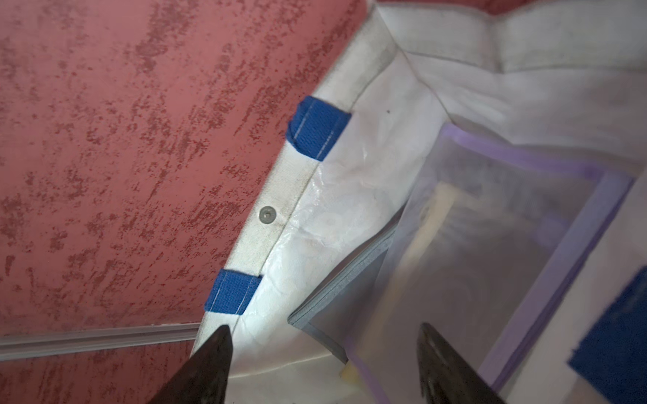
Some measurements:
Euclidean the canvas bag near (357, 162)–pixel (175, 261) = 39 centimeters.
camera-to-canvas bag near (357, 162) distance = 20 centimeters.
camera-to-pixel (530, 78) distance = 11 centimeters.
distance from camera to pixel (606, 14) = 8 centimeters.
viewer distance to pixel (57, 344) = 55 centimeters.
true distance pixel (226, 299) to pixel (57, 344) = 65 centimeters.
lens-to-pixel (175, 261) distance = 43 centimeters.
